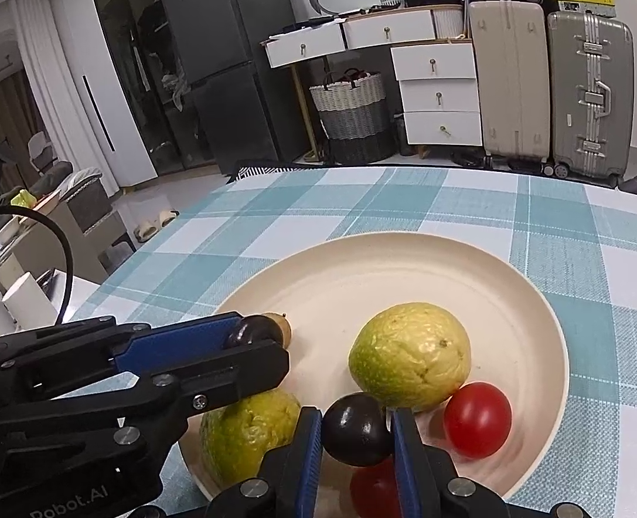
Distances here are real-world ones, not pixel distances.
(1) distance the spot at (269, 154) and the spot at (622, 349)
Solution: 79.5 inches.
(2) What depth does the camera see the spot at (518, 476) at?
Solution: 3.7 inches.
(3) Measure how much further back the spot at (622, 349) is relative to the spot at (581, 433).
Solution: 1.0 inches.
(4) depth from camera for the spot at (481, 180)
Solution: 13.5 inches.
(5) The spot at (269, 154) or the spot at (525, 476), farther from camera?
Solution: The spot at (269, 154).
(6) Compute the depth of the spot at (138, 474) in camera coordinates.
Solution: 2.7 inches.
(7) how far is the spot at (481, 180) from the spot at (525, 476) in real life
Solution: 12.4 inches.
(8) Not the pixel distance, the real one: how far is the spot at (518, 476) from the spot at (581, 433)?
Solution: 2.2 inches.
